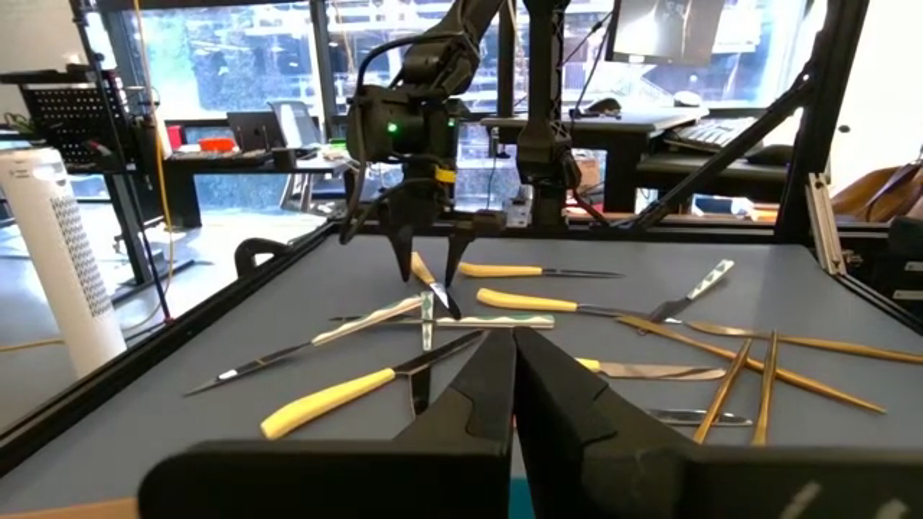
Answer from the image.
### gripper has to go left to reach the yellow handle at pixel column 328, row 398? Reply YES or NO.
YES

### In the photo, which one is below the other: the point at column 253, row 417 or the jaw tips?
the point at column 253, row 417

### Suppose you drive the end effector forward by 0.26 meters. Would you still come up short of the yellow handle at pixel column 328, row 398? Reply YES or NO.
NO

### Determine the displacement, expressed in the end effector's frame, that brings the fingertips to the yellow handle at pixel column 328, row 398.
left 0.117 meters, down 0.164 meters, forward 0.204 meters

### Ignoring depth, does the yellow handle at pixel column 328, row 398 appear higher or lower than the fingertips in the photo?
lower

